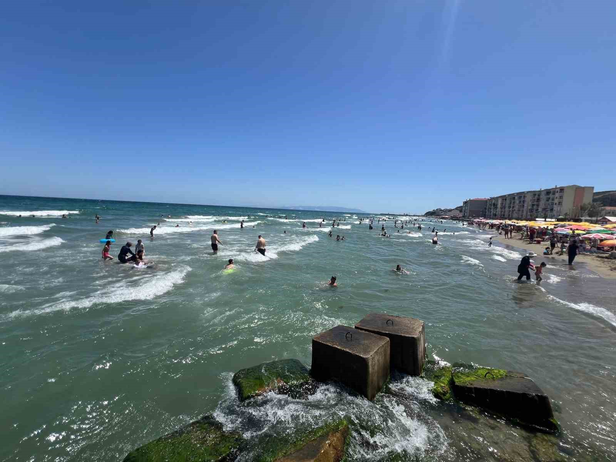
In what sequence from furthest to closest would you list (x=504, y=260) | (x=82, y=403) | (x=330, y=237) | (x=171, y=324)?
1. (x=330, y=237)
2. (x=504, y=260)
3. (x=171, y=324)
4. (x=82, y=403)

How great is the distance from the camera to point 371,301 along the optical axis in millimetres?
9664

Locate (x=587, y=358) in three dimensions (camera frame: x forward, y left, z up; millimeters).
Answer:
(6109, -6047, -2751)

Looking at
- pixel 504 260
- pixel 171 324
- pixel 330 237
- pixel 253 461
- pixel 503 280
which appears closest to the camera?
pixel 253 461

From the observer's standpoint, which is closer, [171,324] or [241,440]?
[241,440]

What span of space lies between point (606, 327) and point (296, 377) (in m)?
9.23

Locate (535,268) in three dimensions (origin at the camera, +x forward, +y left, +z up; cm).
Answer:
(1386, -1115, -186)

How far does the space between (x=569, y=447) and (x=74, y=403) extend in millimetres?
6896

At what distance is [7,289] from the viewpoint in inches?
364

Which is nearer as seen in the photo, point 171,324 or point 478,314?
point 171,324

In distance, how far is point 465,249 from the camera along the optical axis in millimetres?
26391

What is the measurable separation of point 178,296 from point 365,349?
288 inches

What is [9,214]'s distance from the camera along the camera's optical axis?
41.8 m

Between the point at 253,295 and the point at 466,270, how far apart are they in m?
12.4

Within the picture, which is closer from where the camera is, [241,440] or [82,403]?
[241,440]

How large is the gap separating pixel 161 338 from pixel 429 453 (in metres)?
5.65

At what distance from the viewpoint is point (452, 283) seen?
1261cm

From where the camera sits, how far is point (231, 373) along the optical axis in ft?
17.0

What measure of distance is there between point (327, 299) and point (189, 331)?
4583 millimetres

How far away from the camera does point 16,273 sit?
11320mm

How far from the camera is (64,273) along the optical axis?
11.6 meters

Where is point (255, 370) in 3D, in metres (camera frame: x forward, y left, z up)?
(4.74, 0.88, -2.34)

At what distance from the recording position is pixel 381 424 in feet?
12.4
